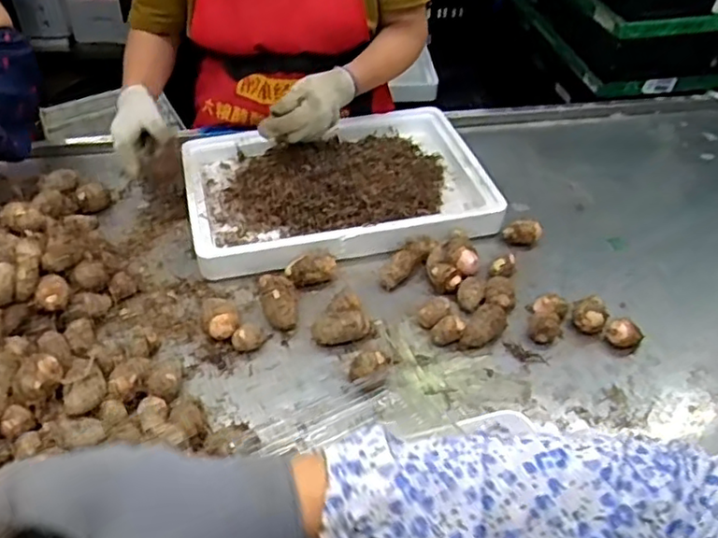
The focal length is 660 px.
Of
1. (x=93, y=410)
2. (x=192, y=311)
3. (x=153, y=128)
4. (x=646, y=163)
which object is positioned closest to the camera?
(x=93, y=410)

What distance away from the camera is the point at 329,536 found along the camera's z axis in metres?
0.295

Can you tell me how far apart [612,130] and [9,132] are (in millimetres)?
968

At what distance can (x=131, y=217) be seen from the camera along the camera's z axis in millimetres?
1018

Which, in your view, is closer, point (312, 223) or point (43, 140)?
point (312, 223)

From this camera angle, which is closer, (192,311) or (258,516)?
(258,516)

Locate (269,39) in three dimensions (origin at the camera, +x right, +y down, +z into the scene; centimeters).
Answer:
(-14.3, -36.6, 104.3)

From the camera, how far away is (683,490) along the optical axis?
31.8cm

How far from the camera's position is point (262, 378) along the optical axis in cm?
79.3

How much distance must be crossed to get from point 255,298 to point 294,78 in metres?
0.404

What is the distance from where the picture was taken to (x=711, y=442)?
2.476 ft

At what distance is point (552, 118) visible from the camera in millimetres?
1216

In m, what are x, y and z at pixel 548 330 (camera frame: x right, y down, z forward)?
(0.229, 0.075, 0.821)

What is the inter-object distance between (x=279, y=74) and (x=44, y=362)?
2.013 feet

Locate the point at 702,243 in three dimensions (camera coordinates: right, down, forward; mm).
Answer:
(448, -34, 898)

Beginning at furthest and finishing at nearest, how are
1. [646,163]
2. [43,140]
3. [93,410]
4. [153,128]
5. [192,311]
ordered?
[43,140]
[646,163]
[153,128]
[192,311]
[93,410]

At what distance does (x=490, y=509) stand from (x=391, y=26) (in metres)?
0.931

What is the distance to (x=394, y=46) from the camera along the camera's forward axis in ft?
3.651

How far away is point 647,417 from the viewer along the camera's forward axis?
2.480 feet

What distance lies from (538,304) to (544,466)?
55.6 cm

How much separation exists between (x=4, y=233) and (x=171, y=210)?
260mm

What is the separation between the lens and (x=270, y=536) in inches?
11.31

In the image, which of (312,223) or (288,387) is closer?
(288,387)
